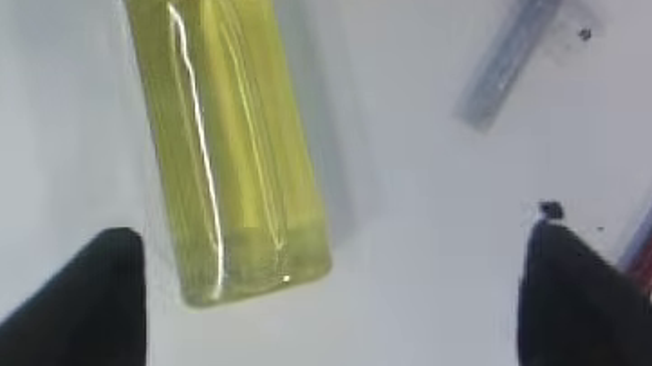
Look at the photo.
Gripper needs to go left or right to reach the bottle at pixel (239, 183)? From what I can see, left.
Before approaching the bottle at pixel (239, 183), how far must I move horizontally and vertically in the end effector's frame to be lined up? Move 3.4 centimetres left and 9.3 centimetres down.
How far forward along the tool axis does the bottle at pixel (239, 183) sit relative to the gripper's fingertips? 19.4 centimetres more.
